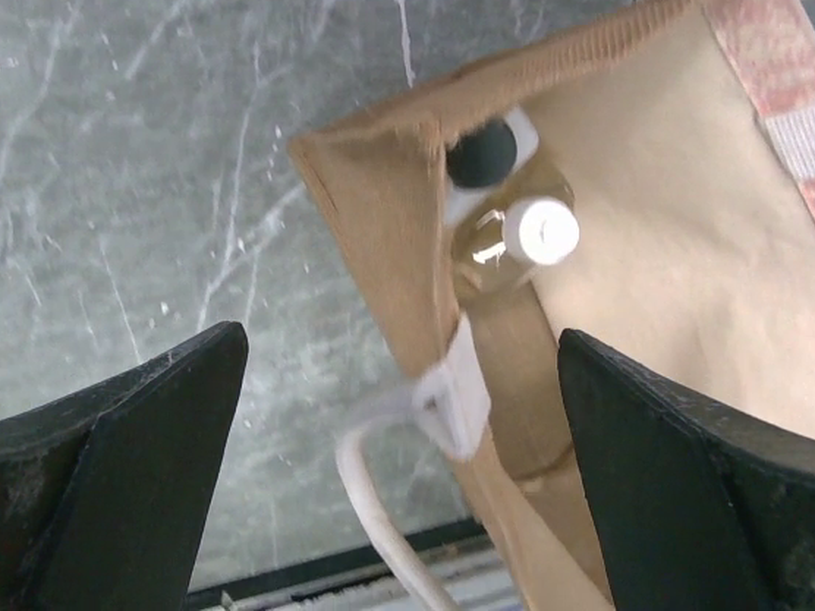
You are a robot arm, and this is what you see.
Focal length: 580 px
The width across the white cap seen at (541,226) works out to 3.4 centimetres.
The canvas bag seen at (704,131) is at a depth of 26.1 centimetres.
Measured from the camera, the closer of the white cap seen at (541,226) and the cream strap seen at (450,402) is the cream strap.
